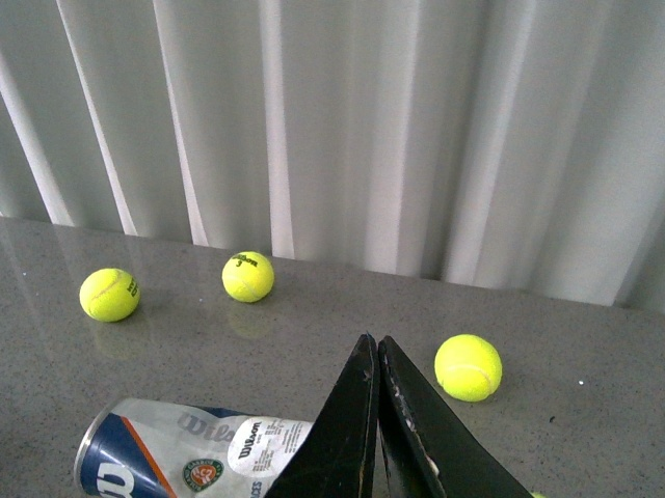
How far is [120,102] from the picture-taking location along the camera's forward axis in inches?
23.47

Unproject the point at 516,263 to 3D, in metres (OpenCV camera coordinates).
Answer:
(0.273, 0.013, 0.613)

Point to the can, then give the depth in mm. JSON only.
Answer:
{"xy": [177, 455], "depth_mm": 270}

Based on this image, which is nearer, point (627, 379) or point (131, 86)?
point (627, 379)

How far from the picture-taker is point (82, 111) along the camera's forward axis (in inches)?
24.76

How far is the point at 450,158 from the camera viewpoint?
566 millimetres

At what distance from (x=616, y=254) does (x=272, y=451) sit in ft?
1.734

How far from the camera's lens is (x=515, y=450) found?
0.392m

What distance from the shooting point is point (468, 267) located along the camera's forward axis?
2.017 feet

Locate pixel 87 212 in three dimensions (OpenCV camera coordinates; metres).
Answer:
(-0.444, -0.076, 0.743)

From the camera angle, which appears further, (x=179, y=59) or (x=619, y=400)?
(x=179, y=59)

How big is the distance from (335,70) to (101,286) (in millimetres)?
402

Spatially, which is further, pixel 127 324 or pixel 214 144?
pixel 214 144

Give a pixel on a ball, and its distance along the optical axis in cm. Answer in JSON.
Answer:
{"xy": [468, 365], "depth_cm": 40.9}

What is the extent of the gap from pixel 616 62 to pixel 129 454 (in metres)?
0.606

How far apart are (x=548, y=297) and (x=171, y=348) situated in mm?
530

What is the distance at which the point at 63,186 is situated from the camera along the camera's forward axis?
703 mm

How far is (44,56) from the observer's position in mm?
593

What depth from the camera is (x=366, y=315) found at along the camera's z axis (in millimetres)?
562
